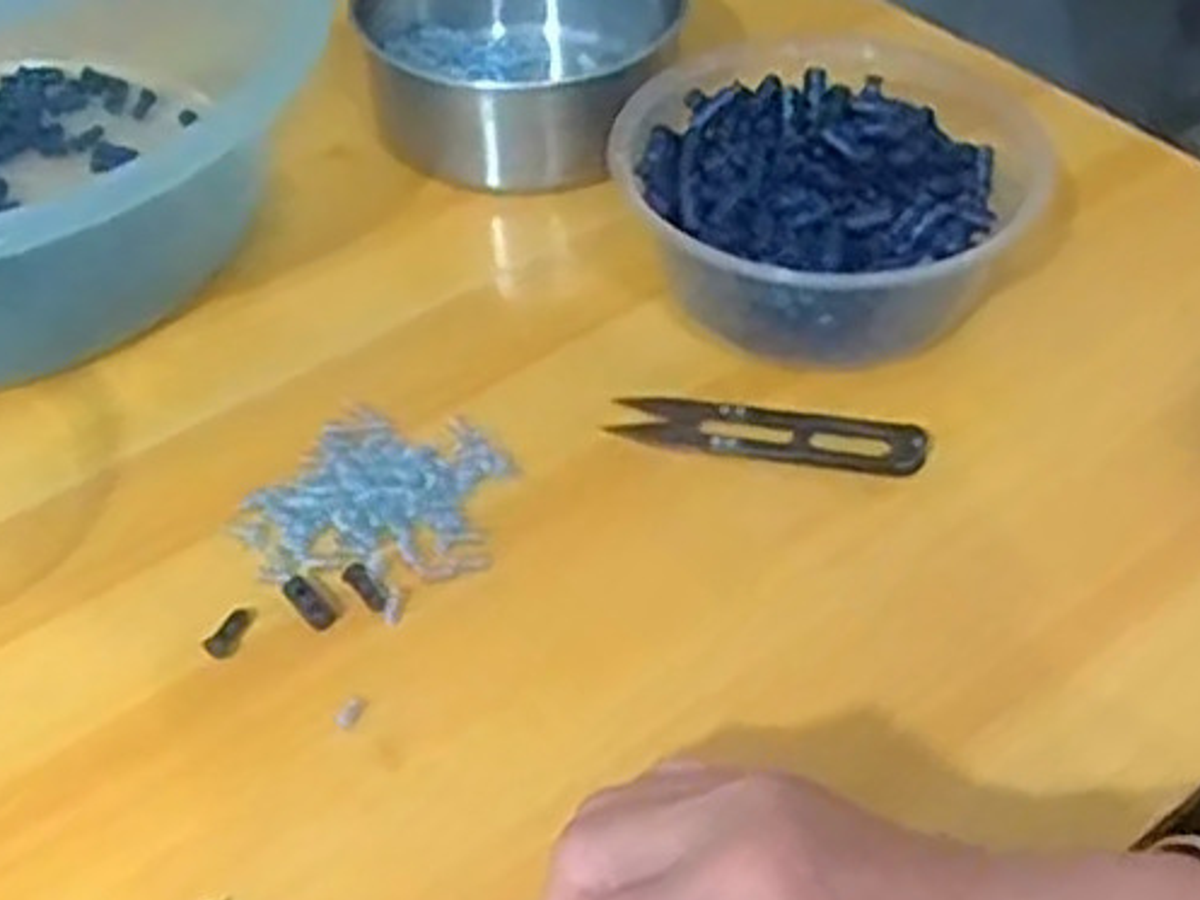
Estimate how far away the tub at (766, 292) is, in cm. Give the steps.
Opposite edges: (611, 175), (1056, 175)
Physical size ≈ 15.4 cm
Apparent size = 1056 − 611 = 445 px
Focal length ≈ 1460 px
Distance from the camera = focal length × physical size / apparent size = 1460 × 15.4 / 445 = 50.5 cm
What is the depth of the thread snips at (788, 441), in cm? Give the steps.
Opposite edges: (616, 404), (929, 443)
Physical size ≈ 10.2 cm
Apparent size = √((929 − 616)² + (443 − 404)²) = 315 px
Distance from the camera = focal length × physical size / apparent size = 1460 × 10.2 / 315 = 47.3 cm
